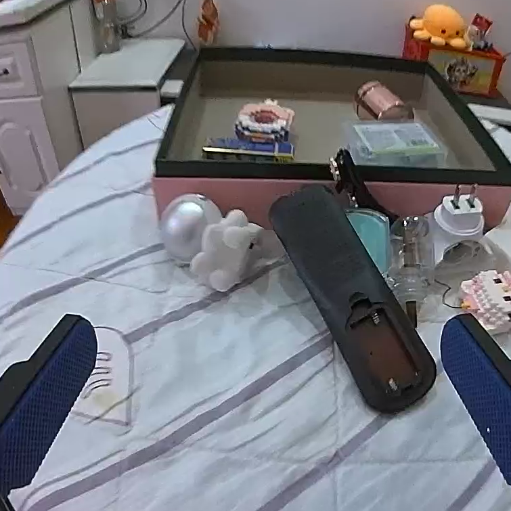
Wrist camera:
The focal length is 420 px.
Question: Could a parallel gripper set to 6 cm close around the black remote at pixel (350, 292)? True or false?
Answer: true

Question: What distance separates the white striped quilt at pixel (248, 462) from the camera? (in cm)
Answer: 18 cm.

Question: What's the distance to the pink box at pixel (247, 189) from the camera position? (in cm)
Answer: Somewhere near 29 cm.

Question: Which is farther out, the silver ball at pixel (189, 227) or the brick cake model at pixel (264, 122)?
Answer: The brick cake model is more distant.

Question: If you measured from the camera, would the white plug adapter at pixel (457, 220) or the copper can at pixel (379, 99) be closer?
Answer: I'd say the white plug adapter.

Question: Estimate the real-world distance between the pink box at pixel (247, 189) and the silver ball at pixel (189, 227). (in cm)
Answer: About 5 cm.

